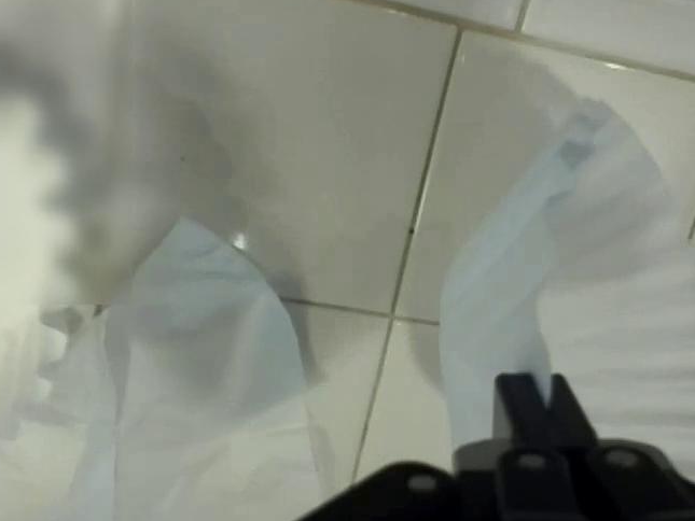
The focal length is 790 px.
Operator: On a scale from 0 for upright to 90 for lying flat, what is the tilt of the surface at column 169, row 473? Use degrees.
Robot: 83°
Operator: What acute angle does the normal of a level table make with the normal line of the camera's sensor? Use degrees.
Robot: 20°
